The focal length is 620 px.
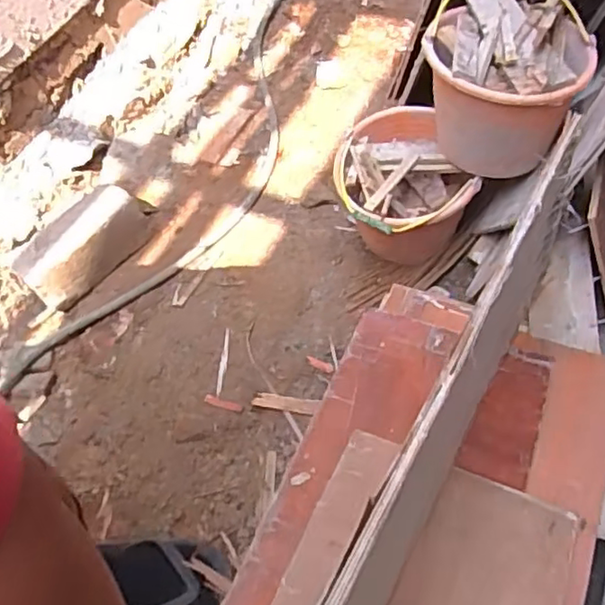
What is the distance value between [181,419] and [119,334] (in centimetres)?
31.2

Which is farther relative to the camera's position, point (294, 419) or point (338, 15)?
point (338, 15)

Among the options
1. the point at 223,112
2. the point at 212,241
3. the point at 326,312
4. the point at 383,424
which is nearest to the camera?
the point at 383,424

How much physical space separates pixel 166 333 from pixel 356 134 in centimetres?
60.5

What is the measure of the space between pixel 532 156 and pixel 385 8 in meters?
1.13

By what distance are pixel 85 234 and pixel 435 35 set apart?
88.2 centimetres

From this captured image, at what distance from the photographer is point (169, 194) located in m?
1.65

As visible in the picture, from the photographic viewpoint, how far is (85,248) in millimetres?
1479

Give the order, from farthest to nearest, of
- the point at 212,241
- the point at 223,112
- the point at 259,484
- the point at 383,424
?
the point at 223,112 → the point at 212,241 → the point at 259,484 → the point at 383,424

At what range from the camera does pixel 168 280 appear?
1.49m

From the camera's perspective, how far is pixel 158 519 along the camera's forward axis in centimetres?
115.8

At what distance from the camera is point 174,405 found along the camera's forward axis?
1.27 metres

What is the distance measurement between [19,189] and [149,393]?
66.2 centimetres

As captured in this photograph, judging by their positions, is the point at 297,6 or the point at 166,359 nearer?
the point at 166,359

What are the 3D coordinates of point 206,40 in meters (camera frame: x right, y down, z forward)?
(-0.318, -0.878, 2.007)

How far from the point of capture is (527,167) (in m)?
1.09

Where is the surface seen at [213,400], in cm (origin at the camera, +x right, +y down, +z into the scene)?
(-16.8, 18.4, 124.7)

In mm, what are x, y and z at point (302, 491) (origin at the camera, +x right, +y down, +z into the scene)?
(3, 256, 886)

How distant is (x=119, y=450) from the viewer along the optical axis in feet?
4.09

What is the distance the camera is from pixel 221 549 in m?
1.07

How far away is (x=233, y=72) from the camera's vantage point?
1.91 meters

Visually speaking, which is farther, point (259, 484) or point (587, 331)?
point (259, 484)

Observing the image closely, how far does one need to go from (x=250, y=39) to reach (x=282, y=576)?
1.72 metres
